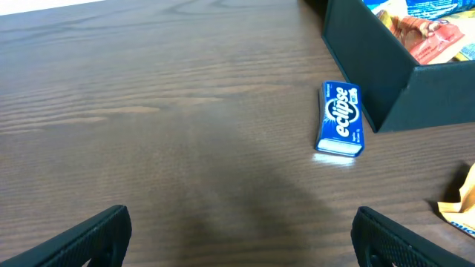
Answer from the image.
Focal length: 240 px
Let's figure out how wide the gum pack is. 3.7 cm
What distance is the container from the camera at? 21.2 cm
